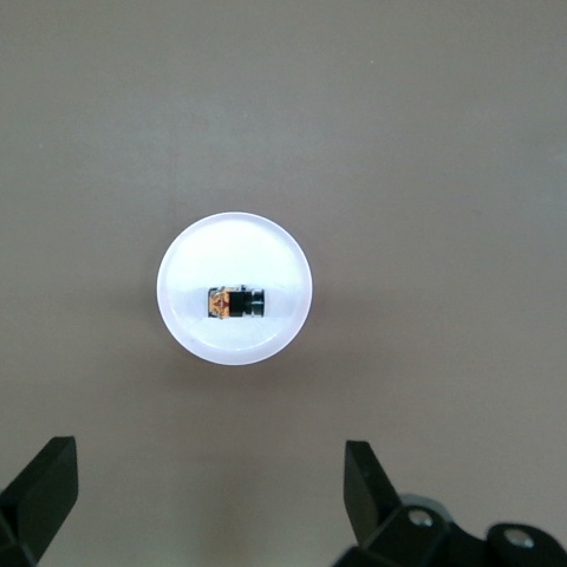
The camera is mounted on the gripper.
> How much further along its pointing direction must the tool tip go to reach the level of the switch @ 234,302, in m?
0.371 meters
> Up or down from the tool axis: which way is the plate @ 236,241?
up
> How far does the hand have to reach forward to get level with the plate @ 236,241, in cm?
39.0 centimeters
